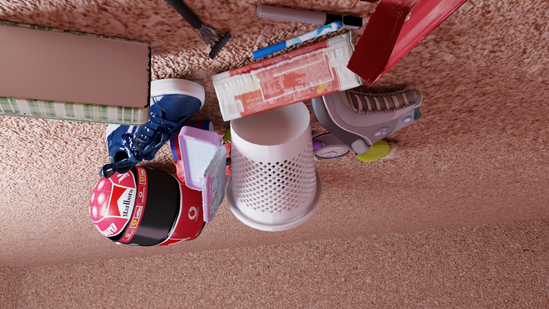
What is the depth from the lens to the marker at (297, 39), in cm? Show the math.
Edge pixels: (253, 56), (342, 23)
Actual span across the view ≈ 13.0 cm
Span in the image = √((342 − 253)² + (56 − 23)²) = 95 px
Focal length ≈ 390 px
Depth = focal length × actual span ÷ span in the image = 390 × 13.0 ÷ 95 = 53.4 cm
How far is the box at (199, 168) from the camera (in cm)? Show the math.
Edge pixels: (193, 127), (209, 222)
Actual span across the view ≈ 17.7 cm
Span in the image = √((209 − 193)² + (222 − 127)²) = 96 px
Depth = focal length × actual span ÷ span in the image = 390 × 17.7 ÷ 96 = 71.9 cm
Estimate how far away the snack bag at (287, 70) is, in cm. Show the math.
Edge pixels: (214, 89), (354, 50)
Actual span across the view ≈ 21.7 cm
Span in the image = √((354 − 214)² + (89 − 50)²) = 145 px
Depth = focal length × actual span ÷ span in the image = 390 × 21.7 ÷ 145 = 58.4 cm
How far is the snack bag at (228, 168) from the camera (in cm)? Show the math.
Edge pixels: (176, 173), (230, 154)
Actual span across the view ≈ 13.4 cm
Span in the image = √((230 − 176)² + (173 − 154)²) = 57 px
Depth = focal length × actual span ÷ span in the image = 390 × 13.4 ÷ 57 = 91.7 cm
